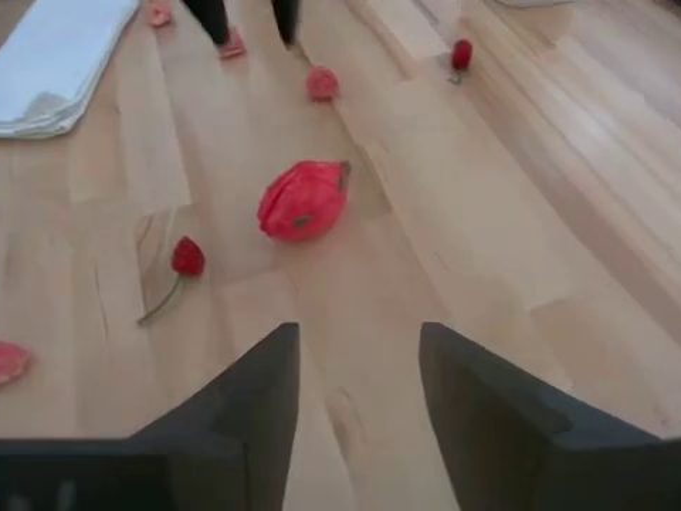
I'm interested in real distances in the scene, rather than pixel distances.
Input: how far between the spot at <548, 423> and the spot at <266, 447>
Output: 3.9 cm
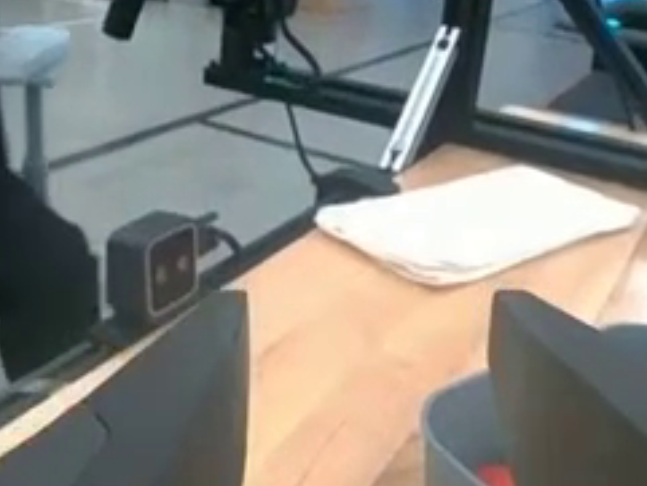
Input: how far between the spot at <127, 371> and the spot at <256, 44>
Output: 87.1 cm
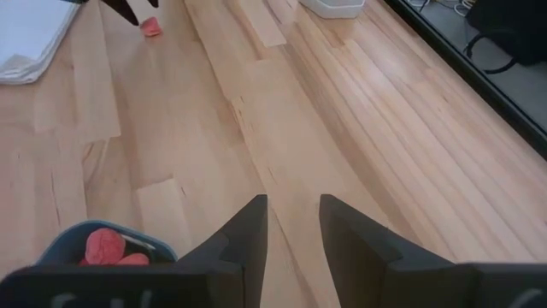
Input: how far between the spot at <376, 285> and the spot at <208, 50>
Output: 43.9 cm
